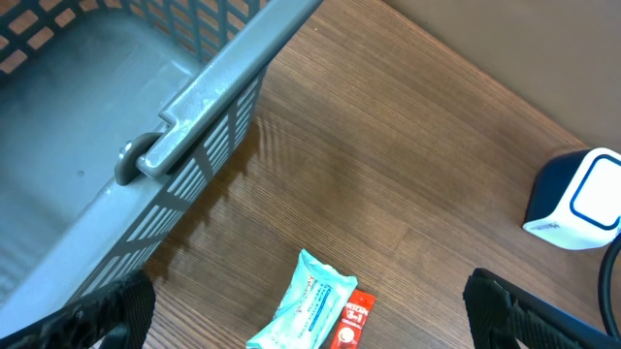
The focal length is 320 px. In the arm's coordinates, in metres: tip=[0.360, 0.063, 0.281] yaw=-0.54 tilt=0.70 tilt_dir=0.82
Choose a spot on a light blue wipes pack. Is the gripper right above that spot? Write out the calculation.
Light blue wipes pack: at (320, 290)
Where the gripper would land: (266, 257)
Gap right in the picture: about 0.063 m
Gap up in the picture: about -0.036 m
Picture right, in the arm's axes = (cos(yaw), sin(yaw)) = (cos(-0.54), sin(-0.54)) = (0.858, -0.514)
Picture up, in the arm's axes = (-sin(yaw), cos(yaw)) = (0.514, 0.858)
Move = gap right * picture right + gap up * picture up = 0.063 * (0.858, -0.514) + (-0.036) * (0.514, 0.858) = (0.036, -0.063) m
New position = tip + move = (0.360, 0.063) + (0.036, -0.063) = (0.396, 0.000) m
Distance to move = sqrt(0.036^2 + (-0.063)^2) = 0.073 m
Lined up (within 0.02 m)? 0.073 >= 0.02, so no
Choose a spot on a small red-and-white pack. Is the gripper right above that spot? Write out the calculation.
Small red-and-white pack: at (356, 310)
Where the gripper would land: (266, 257)
Gap right in the picture: about 0.110 m
Gap up in the picture: about -0.061 m
Picture right, in the arm's axes = (cos(yaw), sin(yaw)) = (cos(-0.54), sin(-0.54)) = (0.858, -0.514)
Picture up, in the arm's axes = (-sin(yaw), cos(yaw)) = (0.514, 0.858)
Move = gap right * picture right + gap up * picture up = 0.110 * (0.858, -0.514) + (-0.061) * (0.514, 0.858) = (0.063, -0.109) m
New position = tip + move = (0.360, 0.063) + (0.063, -0.109) = (0.423, -0.046) m
Distance to move = sqrt(0.063^2 + (-0.109)^2) = 0.126 m
Lined up (within 0.02 m)? 0.126 >= 0.02, so no
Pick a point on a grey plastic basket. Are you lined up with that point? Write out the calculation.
Grey plastic basket: at (113, 63)
Where the gripper would land: (266, 257)
Gap right in the picture: about -0.191 m
Gap up in the picture: about 0.220 m
Picture right, in the arm's axes = (cos(yaw), sin(yaw)) = (cos(-0.54), sin(-0.54)) = (0.858, -0.514)
Picture up, in the arm's axes = (-sin(yaw), cos(yaw)) = (0.514, 0.858)
Move = gap right * picture right + gap up * picture up = -0.191 * (0.858, -0.514) + 0.220 * (0.514, 0.858) = (-0.051, 0.287) m
New position = tip + move = (0.360, 0.063) + (-0.051, 0.287) = (0.309, 0.350) m
Distance to move = sqrt((-0.051)^2 + 0.287^2) = 0.291 m
Lined up (within 0.02 m)? 0.291 >= 0.02, so no
